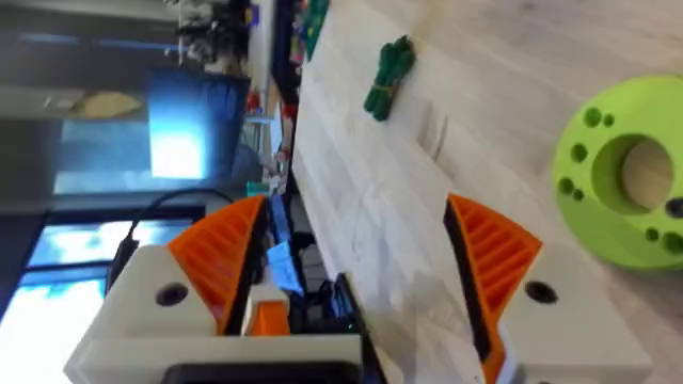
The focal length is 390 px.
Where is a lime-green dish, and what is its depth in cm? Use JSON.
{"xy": [630, 197], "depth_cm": 20.0}
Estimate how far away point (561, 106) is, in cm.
23.8
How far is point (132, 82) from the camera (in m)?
2.883
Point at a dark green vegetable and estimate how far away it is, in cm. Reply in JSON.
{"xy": [388, 74], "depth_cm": 42.0}
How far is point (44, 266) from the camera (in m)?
2.865
